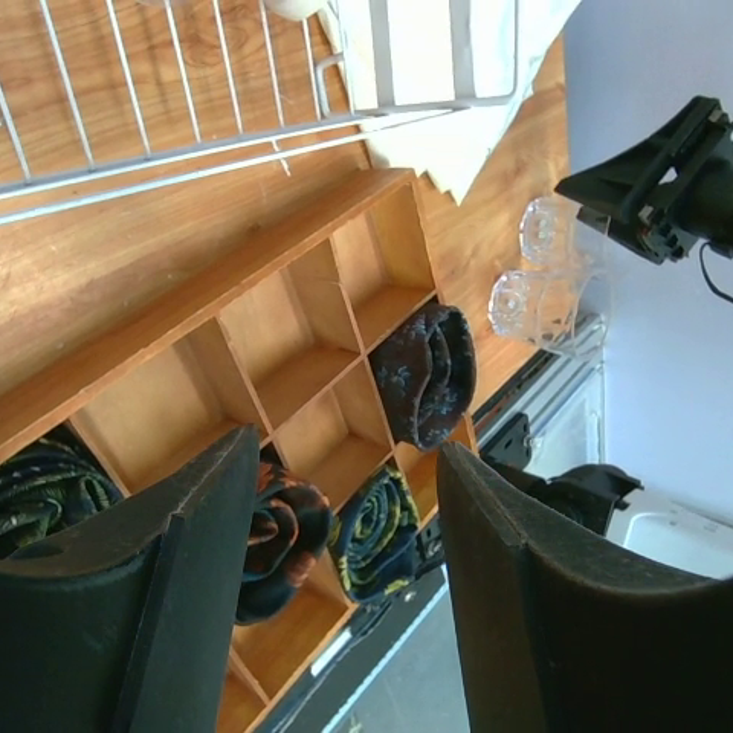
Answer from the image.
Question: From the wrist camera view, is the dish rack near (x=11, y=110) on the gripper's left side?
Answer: Yes

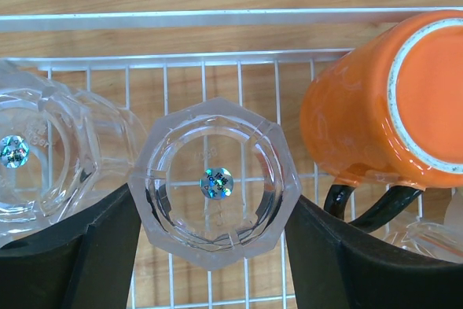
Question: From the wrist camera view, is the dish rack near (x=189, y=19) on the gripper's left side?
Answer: Yes

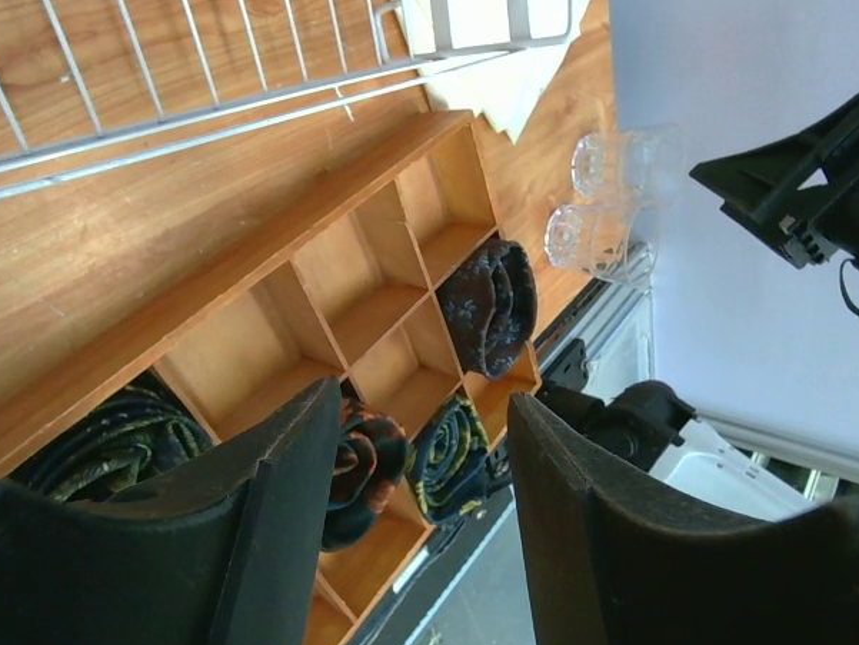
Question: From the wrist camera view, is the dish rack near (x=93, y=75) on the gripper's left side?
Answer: Yes

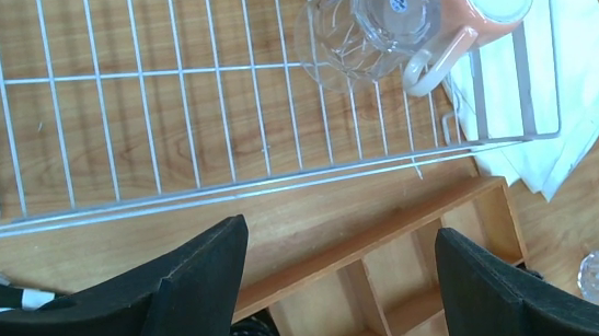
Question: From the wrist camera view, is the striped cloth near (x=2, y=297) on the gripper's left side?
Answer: Yes

